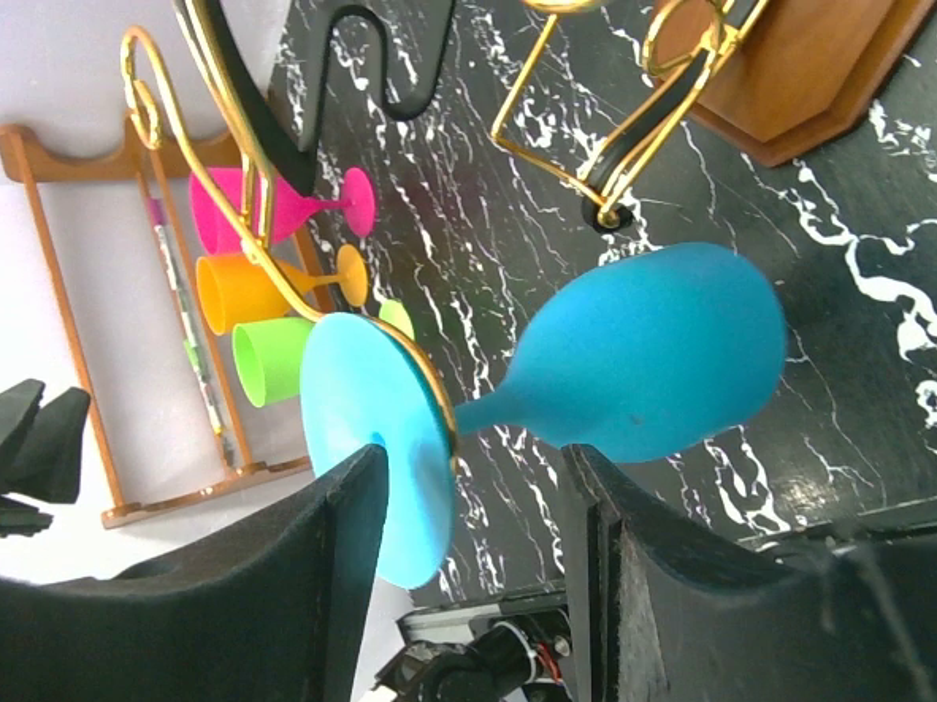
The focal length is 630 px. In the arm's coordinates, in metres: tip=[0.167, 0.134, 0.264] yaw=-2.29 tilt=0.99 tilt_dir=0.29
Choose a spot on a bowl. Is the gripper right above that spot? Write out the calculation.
Bowl: pixel (649, 373)
Going straight down, the gripper lands at: (661, 382)
Error right in the picture ~ -0.005 m
Error up in the picture ~ 0.001 m
Picture right, in the arm's axes = (cos(yaw), sin(yaw)) = (cos(-2.29), sin(-2.29)) = (-0.659, -0.752)
Picture up, in the arm's axes = (-sin(yaw), cos(yaw)) = (0.752, -0.659)
Move = error right * picture right + error up * picture up = -0.005 * (-0.659, -0.752) + 0.001 * (0.752, -0.659) = (0.004, 0.003) m
Goal = tip + move = (0.167, 0.134) + (0.004, 0.003) = (0.171, 0.137) m
Distance to move = sqrt(0.004**2 + 0.003**2) = 0.005 m
Lined up (within 0.02 m)? 0.005 < 0.02, so yes
